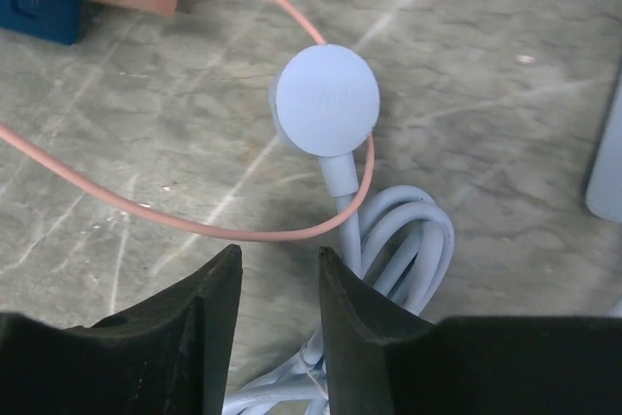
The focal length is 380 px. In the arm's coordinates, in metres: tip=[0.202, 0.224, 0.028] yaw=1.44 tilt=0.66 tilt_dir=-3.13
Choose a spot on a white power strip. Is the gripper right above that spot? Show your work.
White power strip: at (621, 181)
Going straight down, the gripper lands at: (282, 244)
Error right in the picture: about 0.138 m
Error up in the picture: about 0.027 m
Picture right, in the arm's axes = (cos(yaw), sin(yaw)) = (cos(1.44), sin(1.44)) = (0.130, 0.991)
Picture up, in the arm's axes = (-sin(yaw), cos(yaw)) = (-0.991, 0.130)
Move = error right * picture right + error up * picture up = 0.138 * (0.130, 0.991) + 0.027 * (-0.991, 0.130) = (-0.009, 0.140) m
Goal = tip + move = (0.202, 0.224) + (-0.009, 0.140) = (0.193, 0.364) m
Length of the move = sqrt((-0.009)^2 + 0.140^2) = 0.140 m
Lined up (within 0.02 m)? 0.140 >= 0.02, so no
